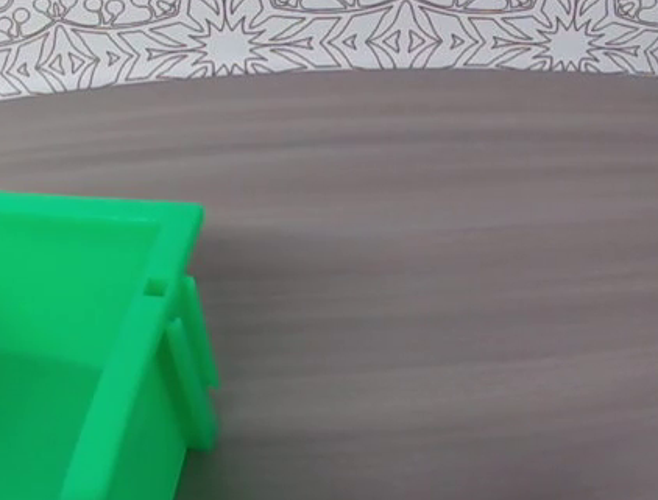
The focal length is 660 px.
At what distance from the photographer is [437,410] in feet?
0.739

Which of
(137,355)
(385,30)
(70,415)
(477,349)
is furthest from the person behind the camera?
(385,30)

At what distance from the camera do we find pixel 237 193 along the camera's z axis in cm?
31.9

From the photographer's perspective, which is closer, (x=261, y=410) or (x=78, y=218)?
(x=78, y=218)

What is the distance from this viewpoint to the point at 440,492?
20.1 cm

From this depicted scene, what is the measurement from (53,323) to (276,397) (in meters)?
0.086

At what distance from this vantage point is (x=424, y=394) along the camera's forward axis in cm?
23.1

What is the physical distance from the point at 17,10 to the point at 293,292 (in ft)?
1.005

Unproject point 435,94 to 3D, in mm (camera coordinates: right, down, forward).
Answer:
(63, -94, 387)

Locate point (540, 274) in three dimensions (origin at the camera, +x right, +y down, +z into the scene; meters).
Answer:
(0.090, 0.011, 0.272)

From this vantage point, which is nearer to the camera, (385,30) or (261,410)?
(261,410)

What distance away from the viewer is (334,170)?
1.086 feet

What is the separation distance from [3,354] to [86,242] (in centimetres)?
8.5

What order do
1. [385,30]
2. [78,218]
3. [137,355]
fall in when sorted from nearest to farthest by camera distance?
[137,355]
[78,218]
[385,30]

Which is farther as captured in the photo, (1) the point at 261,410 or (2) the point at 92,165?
(2) the point at 92,165

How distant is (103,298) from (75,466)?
0.090 m

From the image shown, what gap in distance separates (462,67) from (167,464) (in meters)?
0.330

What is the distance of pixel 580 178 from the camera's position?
1.055ft

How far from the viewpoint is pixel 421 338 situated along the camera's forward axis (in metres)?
0.250

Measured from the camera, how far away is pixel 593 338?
24.6 centimetres

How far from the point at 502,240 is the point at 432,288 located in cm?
4.5

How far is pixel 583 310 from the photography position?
0.257 metres

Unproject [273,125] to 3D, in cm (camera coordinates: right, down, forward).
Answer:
(-3.2, -6.9, 36.5)
